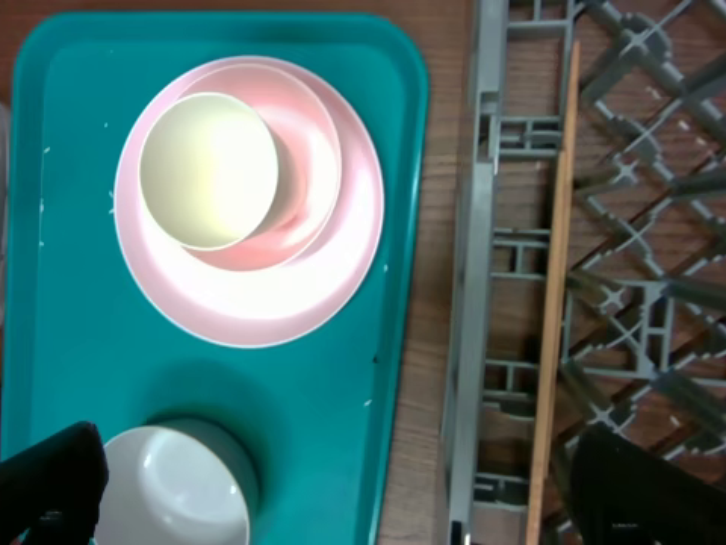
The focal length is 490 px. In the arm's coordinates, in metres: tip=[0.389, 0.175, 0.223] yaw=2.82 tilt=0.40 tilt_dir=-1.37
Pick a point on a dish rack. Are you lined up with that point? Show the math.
Dish rack: pixel (691, 362)
Where the gripper would land: (409, 300)
Error right in the image ≈ 0.157 m
Error up in the image ≈ -0.030 m
Image right, in the arm's axes = (cos(yaw), sin(yaw)) = (cos(2.82), sin(2.82)) = (-0.949, 0.316)
Image up, in the arm's axes = (-sin(yaw), cos(yaw)) = (-0.316, -0.949)
Move = error right × image right + error up × image up = 0.157 × (-0.949, 0.316) + (-0.030) × (-0.316, -0.949) = (-0.140, 0.078) m
New position = tip + move = (0.389, 0.175) + (-0.140, 0.078) = (0.249, 0.253) m
Distance to move = √((-0.140)² + 0.078²) = 0.160 m
Lined up (within 0.02 m)? 0.160 ≥ 0.02, so no
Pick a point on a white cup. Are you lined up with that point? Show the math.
White cup: pixel (207, 161)
Where the gripper would land: (409, 300)
Error right in the image ≈ -0.095 m
Error up in the image ≈ 0.076 m
Image right, in the arm's axes = (cos(yaw), sin(yaw)) = (cos(2.82), sin(2.82)) = (-0.949, 0.316)
Image up, in the arm's axes = (-sin(yaw), cos(yaw)) = (-0.316, -0.949)
Move = error right × image right + error up × image up = -0.095 × (-0.949, 0.316) + 0.076 × (-0.316, -0.949) = (0.066, -0.102) m
New position = tip + move = (0.389, 0.175) + (0.066, -0.102) = (0.455, 0.073) m
Distance to move = √(0.066² + (-0.102)²) = 0.121 m
Lined up (within 0.02 m)? 0.121 ≥ 0.02, so no
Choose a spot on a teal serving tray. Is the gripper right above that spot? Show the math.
Teal serving tray: pixel (106, 368)
Where the gripper would land: (409, 300)
Error right in the image ≈ -0.228 m
Error up in the image ≈ -0.062 m
Image right, in the arm's axes = (cos(yaw), sin(yaw)) = (cos(2.82), sin(2.82)) = (-0.949, 0.316)
Image up, in the arm's axes = (-sin(yaw), cos(yaw)) = (-0.316, -0.949)
Move = error right × image right + error up × image up = -0.228 × (-0.949, 0.316) + (-0.062) × (-0.316, -0.949) = (0.236, -0.013) m
New position = tip + move = (0.389, 0.175) + (0.236, -0.013) = (0.625, 0.162) m
Distance to move = √(0.236² + (-0.013)²) = 0.236 m
Lined up (within 0.02 m)? 0.236 ≥ 0.02, so no
